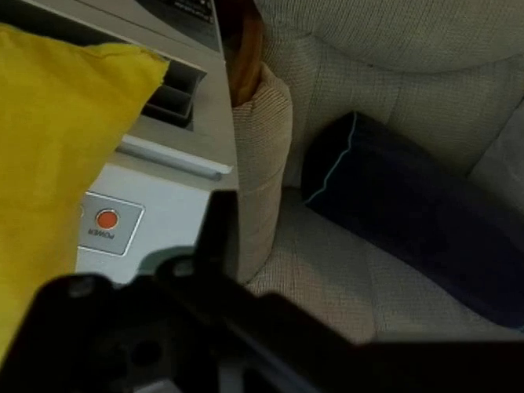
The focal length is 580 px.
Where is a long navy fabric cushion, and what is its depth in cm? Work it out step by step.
Position in the image: (380, 187)
Opposite edges: (408, 264), (462, 177)
Size in the image = sqrt((462 - 408)**2 + (264 - 177)**2) = 102 px
Actual size ~ 16.0 cm
Distance = focal length * actual size / size in the image = 580 * 16.0 / 102 = 91.0 cm
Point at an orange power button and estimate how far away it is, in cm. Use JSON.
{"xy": [107, 217], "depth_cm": 45.4}
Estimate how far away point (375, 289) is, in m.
0.945
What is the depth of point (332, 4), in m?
0.769
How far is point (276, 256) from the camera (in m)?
0.889
